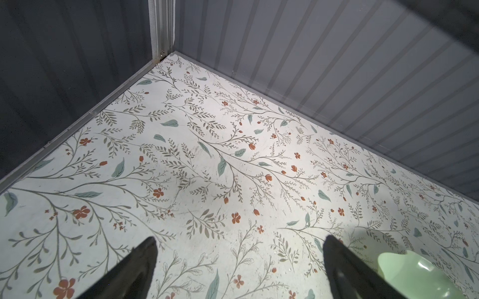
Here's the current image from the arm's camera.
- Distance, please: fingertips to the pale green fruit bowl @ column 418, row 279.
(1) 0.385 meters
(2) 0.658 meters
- 1
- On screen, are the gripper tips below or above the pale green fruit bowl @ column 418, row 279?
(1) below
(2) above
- 2
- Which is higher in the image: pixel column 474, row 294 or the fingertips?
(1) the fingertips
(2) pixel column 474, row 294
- 1
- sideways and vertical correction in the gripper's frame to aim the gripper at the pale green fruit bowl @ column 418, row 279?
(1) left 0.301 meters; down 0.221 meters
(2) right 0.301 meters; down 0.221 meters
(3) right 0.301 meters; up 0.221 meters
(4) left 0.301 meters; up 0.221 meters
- 2
